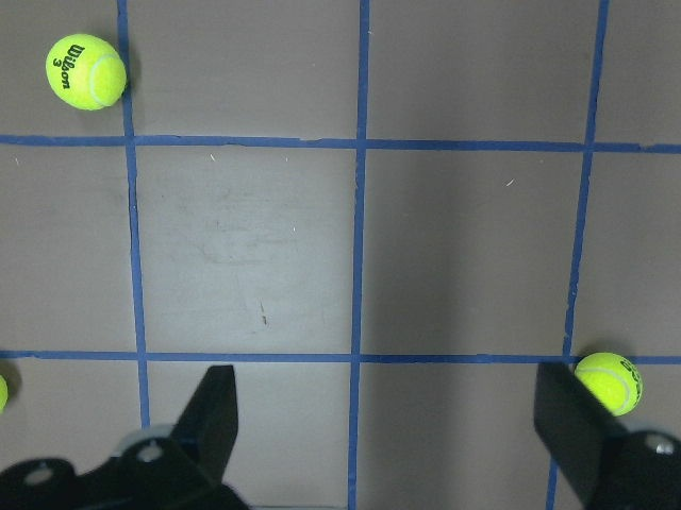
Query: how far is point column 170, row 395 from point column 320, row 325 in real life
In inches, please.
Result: approx. 7.5 inches
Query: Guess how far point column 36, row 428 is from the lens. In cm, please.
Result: approx. 57.2 centimetres
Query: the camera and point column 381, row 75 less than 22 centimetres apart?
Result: no
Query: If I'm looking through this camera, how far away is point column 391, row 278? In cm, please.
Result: approx. 54.7 centimetres
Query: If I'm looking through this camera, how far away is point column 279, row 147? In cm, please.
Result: approx. 51.9 centimetres
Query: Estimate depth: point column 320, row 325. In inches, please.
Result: approx. 21.9 inches
